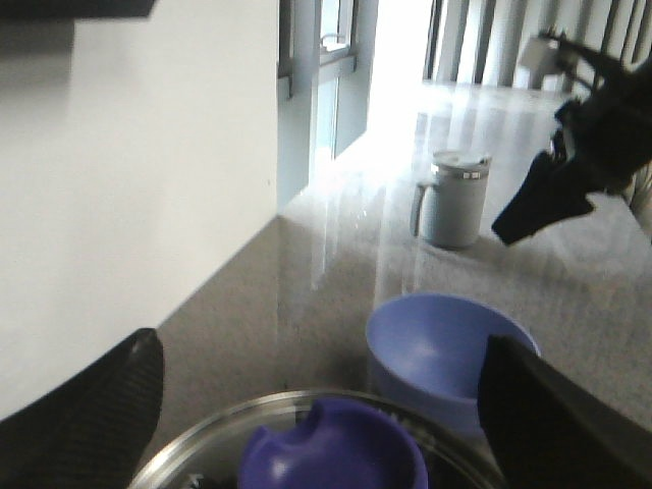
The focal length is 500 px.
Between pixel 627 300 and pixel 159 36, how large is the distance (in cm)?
61.9

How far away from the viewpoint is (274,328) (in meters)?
0.54

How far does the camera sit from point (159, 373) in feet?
0.32

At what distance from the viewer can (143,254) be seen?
1.591ft

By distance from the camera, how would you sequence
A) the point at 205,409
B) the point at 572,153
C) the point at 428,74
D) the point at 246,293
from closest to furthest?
the point at 572,153, the point at 205,409, the point at 246,293, the point at 428,74

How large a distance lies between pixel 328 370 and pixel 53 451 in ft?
1.44

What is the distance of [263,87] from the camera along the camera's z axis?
679 mm

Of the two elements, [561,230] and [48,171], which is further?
[561,230]

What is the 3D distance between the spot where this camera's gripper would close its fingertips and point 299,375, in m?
0.38

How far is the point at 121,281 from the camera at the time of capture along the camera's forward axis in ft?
1.51

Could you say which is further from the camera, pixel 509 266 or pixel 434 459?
pixel 509 266

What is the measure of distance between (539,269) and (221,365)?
45.9 cm

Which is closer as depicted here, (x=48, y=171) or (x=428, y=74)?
(x=48, y=171)

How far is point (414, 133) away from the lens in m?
1.37

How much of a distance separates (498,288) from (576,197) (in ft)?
1.02

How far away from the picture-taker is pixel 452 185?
2.324 ft

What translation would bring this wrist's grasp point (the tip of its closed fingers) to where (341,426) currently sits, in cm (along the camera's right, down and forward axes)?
(0.6, 3.9, 6.3)

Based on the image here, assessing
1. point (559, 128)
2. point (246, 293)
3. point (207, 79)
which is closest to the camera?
point (559, 128)

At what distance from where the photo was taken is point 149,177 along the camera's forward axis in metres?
0.47

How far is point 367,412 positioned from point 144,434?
10.7 centimetres

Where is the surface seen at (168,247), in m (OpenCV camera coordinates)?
(-0.165, 0.024, 0.526)

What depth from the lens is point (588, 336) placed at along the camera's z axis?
0.56m

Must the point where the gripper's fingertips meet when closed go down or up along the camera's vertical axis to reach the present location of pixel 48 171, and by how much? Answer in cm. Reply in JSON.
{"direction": "up", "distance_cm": 7.0}

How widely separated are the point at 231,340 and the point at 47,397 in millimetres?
452

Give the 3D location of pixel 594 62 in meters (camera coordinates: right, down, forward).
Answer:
(0.200, -0.121, 0.379)

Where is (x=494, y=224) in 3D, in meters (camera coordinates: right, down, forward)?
(0.130, 0.000, 0.391)

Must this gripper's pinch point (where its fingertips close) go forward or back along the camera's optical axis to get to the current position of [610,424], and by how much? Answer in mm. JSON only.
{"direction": "back", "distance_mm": 42}
